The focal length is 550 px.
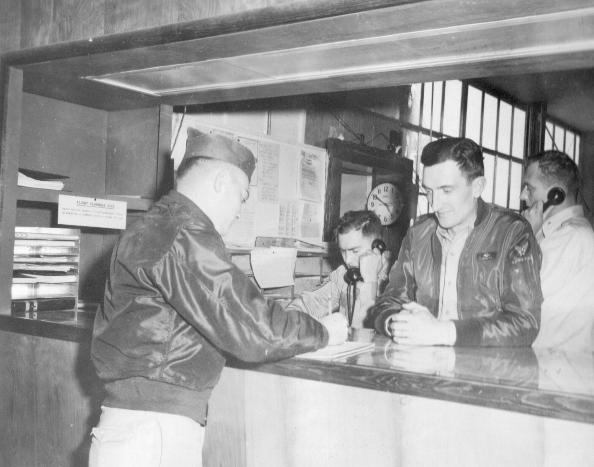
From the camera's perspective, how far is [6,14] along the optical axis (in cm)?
228

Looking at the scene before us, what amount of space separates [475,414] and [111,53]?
5.53ft

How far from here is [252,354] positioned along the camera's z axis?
1.48 m

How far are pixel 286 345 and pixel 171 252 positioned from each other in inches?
15.7

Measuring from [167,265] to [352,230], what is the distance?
225 centimetres

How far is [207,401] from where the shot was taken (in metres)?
1.68

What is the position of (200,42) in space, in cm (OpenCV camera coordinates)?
(-31, -62, 177)

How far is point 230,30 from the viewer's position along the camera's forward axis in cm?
167

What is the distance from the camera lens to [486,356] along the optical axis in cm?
180

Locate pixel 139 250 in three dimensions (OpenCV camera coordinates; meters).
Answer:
(-0.43, 0.05, 1.51)

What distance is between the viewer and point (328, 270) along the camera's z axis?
200 inches

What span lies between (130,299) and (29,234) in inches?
42.7

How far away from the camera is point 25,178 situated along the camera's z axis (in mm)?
2344

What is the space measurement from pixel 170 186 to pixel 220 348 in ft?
4.96

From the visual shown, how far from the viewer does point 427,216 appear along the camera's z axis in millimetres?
2705

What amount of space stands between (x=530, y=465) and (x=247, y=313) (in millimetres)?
820

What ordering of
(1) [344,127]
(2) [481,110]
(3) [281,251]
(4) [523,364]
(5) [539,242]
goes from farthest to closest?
(2) [481,110], (1) [344,127], (3) [281,251], (5) [539,242], (4) [523,364]

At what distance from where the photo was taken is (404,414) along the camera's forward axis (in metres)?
1.55

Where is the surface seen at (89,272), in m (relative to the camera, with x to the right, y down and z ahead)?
(-1.10, 0.21, 2.93)

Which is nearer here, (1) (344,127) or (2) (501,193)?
(1) (344,127)

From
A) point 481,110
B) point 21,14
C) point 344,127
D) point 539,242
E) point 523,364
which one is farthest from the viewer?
point 481,110

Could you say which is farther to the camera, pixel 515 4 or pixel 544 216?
pixel 544 216

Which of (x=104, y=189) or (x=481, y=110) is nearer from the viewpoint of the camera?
(x=104, y=189)
